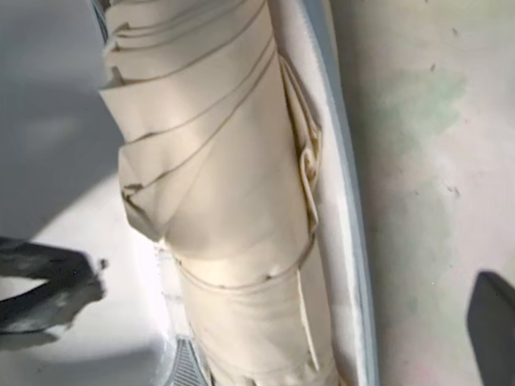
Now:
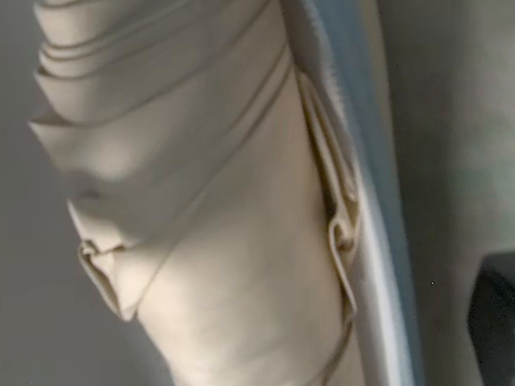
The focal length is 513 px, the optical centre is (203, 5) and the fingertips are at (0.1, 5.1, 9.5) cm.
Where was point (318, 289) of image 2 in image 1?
[294, 201]
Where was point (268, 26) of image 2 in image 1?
[264, 20]
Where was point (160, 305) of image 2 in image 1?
[192, 209]
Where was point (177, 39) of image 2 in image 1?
[216, 24]
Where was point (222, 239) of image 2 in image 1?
[243, 152]
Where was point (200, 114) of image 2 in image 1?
[229, 68]
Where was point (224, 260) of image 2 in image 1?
[238, 169]
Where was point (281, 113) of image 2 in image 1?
[270, 78]
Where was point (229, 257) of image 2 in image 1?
[241, 168]
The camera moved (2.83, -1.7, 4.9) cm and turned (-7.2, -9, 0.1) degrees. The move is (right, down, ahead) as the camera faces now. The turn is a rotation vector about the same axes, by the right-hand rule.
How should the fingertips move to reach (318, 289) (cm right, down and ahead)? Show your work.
Same point in image 1: (294, 201)
Lens distortion: small
With the camera's turn undone = (294, 201) rotated by (7.2, 9, -0.1) degrees = (375, 136)
Shift in y = 136 − 289 = -153 px
Pixels from centre = 136 − 5 = 131 px
Depth = (focal length × move down − pixels from centre × move ahead) / shift = (513 × (-1.7) − 131 × 4.9) / (-153) = (-872.1 − 641.9) / (-153) = -1514 / (-153) = 9.9 cm
Right of the camera ≈ 2.2 cm
Down from the camera ≈ 5.1 cm
Offset = (right, down, depth) − fingertips = (2.2, 5.1, 9.9) − (0.1, 5.1, 9.5) = (2.1, 0.0, 0.4) cm
Would the fingertips close on that exact spot? maybe
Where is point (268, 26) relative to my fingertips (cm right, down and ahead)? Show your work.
Same point in image 1: (264, 20)
Lens distortion: small
With the camera's turn undone = (264, 20) rotated by (7.2, 9, -0.1) degrees = (349, -45)
Shift in x = 349 − 268 = 81 px
Pixels from centre = 349 − 203 = 146 px
Depth = (focal length × move right − pixels from centre × move ahead) / shift = (513 × 2.83 − 146 × 4.9) / 81 = (1451.79 − 715.4) / 81 = 736.39 / 81 = 9.1 cm
Right of the camera = (x − centre x) × depth / focal length = (268 − 203) × 9.1 / 513 = 1.2 cm
Down from the camera = (y − centre y) × depth / focal length = (26 − 5) × 9.1 / 513 = 0.4 cm
Offset = (right, down, depth) − fingertips = (1.2, 0.4, 9.1) − (0.1, 5.1, 9.5) = (1.1, -4.7, -0.4) cm
Would the fingertips close on that exact spot? no
